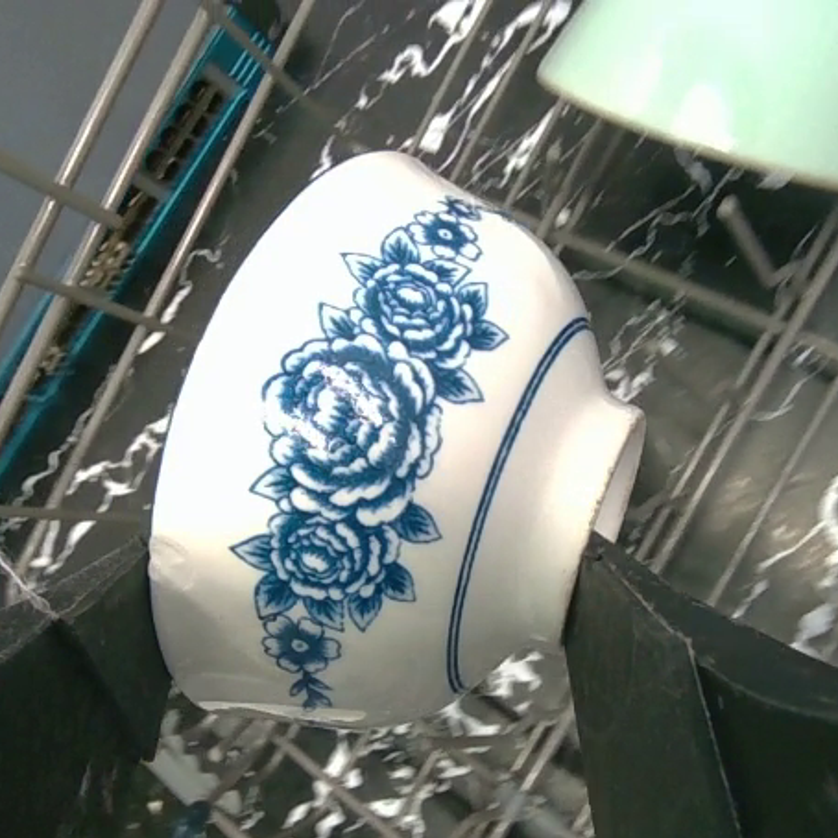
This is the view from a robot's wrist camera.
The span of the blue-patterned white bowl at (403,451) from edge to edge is 69 millimetres.
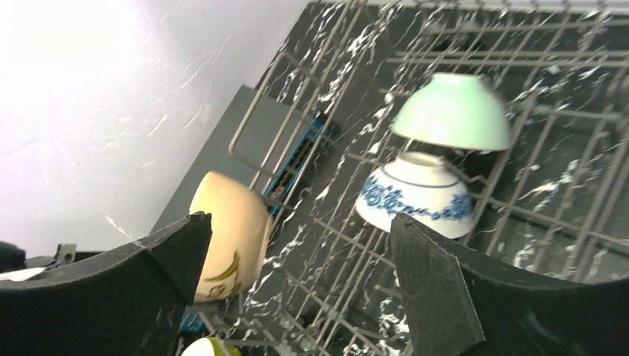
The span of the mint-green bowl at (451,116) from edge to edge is 95 millimetres.
